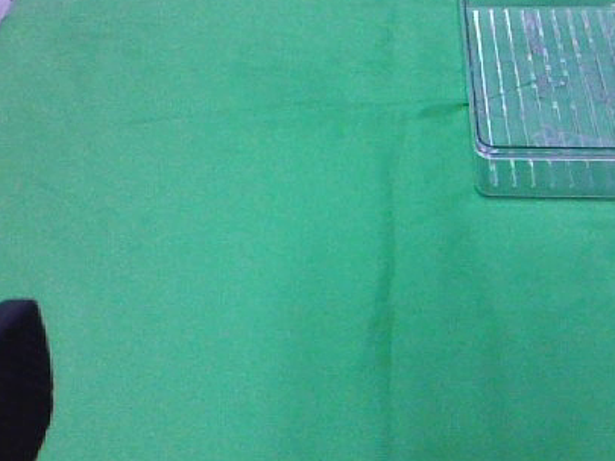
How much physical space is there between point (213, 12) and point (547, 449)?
1.202 ft

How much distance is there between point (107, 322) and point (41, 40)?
23.7 centimetres

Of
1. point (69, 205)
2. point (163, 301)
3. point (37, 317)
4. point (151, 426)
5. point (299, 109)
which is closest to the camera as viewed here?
point (37, 317)

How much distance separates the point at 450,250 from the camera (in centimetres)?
41.6

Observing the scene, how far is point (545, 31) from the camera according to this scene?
0.508 meters

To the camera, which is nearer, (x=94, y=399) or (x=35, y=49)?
(x=94, y=399)

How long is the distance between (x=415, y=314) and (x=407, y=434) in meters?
0.062

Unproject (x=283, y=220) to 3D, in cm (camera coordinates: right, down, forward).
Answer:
(-1.4, -0.6, 43.5)

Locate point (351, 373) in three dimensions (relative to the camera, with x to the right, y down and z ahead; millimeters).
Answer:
(22, 71, 383)

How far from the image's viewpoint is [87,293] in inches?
16.48

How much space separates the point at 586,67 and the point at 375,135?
0.505 feet

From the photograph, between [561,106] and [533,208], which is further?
[561,106]

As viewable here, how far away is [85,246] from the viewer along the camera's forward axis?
0.435m

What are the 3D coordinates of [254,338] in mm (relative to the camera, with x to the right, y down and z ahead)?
(-27, 55, 397)

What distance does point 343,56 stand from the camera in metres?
0.507

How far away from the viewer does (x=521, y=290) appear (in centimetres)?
40.0

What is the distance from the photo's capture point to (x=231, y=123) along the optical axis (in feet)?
1.573

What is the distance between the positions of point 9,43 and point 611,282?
0.427m

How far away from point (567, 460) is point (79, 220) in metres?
0.289

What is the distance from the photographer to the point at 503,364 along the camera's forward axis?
14.93 inches

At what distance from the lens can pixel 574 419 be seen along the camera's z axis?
14.27 inches

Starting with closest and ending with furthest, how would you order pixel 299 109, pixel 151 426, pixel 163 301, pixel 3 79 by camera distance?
pixel 151 426 → pixel 163 301 → pixel 299 109 → pixel 3 79

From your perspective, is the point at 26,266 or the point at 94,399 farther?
the point at 26,266
